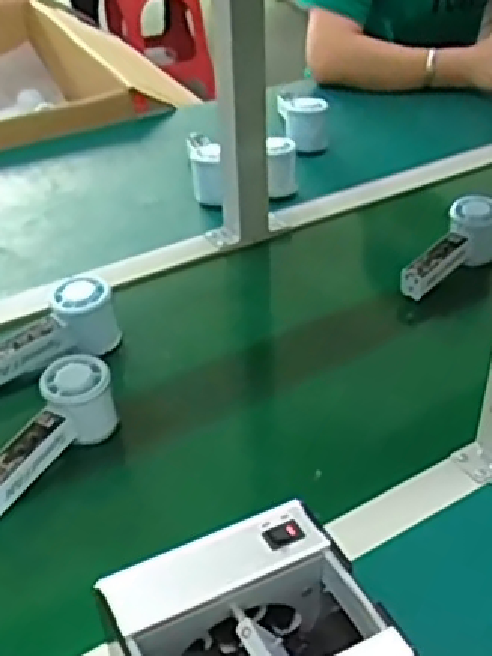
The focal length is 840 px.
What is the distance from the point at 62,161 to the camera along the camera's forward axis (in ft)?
3.82

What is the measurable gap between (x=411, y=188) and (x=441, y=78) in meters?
0.32

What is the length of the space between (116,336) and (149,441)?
0.12 metres

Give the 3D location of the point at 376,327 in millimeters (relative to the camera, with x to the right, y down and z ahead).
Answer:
(143, -1, 915)

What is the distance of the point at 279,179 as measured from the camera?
1060 mm

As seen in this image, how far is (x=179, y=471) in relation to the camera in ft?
2.69

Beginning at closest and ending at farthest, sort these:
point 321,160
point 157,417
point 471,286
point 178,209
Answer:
point 157,417, point 471,286, point 178,209, point 321,160

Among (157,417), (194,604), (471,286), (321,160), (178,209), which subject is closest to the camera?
(194,604)

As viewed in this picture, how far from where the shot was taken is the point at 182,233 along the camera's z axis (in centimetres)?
105.6

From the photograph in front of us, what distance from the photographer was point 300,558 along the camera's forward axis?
448mm

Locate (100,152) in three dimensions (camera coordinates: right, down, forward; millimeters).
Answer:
(-192, -230, 1187)

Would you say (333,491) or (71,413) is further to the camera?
(333,491)

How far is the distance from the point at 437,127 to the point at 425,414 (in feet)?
1.64

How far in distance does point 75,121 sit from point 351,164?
1.353 feet

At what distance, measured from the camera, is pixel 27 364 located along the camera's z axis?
0.81 meters

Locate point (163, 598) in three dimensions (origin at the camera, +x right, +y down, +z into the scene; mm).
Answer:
(-43, 139, 428)

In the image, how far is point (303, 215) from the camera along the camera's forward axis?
1.03 meters

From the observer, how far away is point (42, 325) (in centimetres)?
80.8

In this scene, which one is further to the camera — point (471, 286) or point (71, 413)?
point (471, 286)

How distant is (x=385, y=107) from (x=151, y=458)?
0.75 m

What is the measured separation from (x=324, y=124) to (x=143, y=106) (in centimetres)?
28.0

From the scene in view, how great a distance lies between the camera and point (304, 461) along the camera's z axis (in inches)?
38.22
